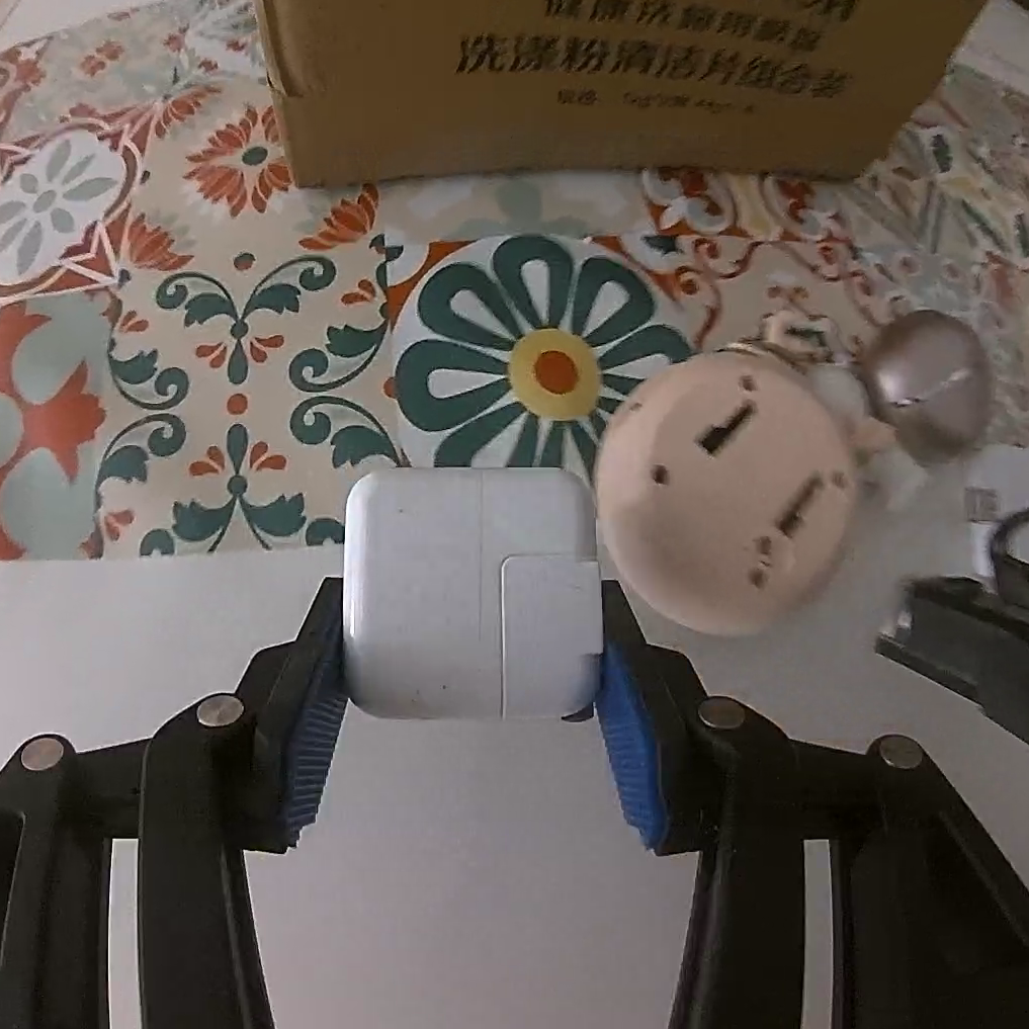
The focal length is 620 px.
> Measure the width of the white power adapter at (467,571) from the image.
roughly 4 cm
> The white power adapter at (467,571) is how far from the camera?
roughly 11 cm
